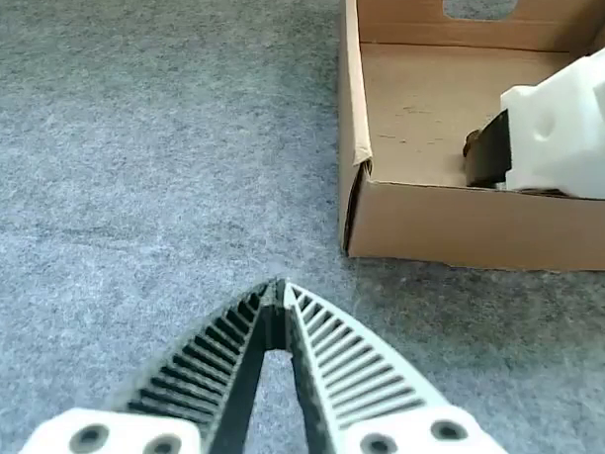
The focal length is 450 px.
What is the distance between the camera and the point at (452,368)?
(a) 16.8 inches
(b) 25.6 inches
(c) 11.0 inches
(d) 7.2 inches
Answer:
(d) 7.2 inches
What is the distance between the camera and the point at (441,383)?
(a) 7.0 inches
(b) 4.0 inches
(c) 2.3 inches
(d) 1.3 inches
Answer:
(a) 7.0 inches
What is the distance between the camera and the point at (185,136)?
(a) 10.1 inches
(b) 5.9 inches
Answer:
(a) 10.1 inches
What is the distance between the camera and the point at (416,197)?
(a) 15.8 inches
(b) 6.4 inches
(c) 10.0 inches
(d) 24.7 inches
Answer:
(b) 6.4 inches
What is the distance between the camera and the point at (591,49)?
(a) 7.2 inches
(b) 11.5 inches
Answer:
(b) 11.5 inches
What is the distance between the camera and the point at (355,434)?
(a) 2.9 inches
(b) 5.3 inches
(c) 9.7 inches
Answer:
(a) 2.9 inches
